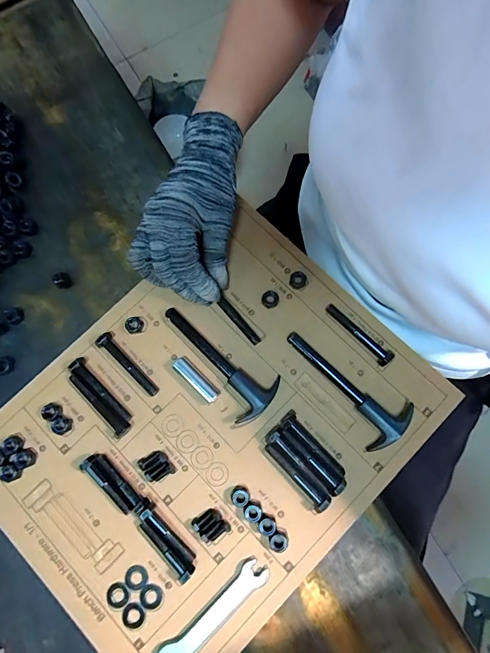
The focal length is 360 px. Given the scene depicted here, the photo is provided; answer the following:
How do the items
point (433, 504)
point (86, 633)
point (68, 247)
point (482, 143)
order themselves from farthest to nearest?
point (433, 504) > point (68, 247) > point (86, 633) > point (482, 143)

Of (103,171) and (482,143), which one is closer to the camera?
(482,143)

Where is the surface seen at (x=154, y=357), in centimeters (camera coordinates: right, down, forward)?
(-8.8, 3.1, 34.9)

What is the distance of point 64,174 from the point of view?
39.1 centimetres

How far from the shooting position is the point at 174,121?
101.5cm

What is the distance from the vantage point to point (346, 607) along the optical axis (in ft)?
1.025

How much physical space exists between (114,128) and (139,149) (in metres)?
0.038

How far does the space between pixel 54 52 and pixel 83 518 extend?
50.6cm

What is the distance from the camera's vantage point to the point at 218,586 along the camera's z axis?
0.310m

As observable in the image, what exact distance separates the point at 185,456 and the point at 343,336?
18.9 cm

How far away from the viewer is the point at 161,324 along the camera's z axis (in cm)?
35.6

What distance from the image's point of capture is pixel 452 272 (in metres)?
0.222

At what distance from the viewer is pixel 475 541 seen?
40.78 inches

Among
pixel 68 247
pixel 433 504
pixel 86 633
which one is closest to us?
pixel 86 633

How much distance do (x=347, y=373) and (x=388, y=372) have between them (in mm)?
39

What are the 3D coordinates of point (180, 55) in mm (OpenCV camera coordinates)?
(-236, -996, 1328)

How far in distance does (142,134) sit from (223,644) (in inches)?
19.51

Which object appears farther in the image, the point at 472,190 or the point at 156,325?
the point at 156,325

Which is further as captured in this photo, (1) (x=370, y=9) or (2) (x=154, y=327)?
(2) (x=154, y=327)

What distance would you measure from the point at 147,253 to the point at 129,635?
32.9 cm

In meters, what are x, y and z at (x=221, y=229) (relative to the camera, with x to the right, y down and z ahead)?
(-0.021, -0.088, 0.328)

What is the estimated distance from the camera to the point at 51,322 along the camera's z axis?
36.0 centimetres

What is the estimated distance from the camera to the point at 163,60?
1314mm
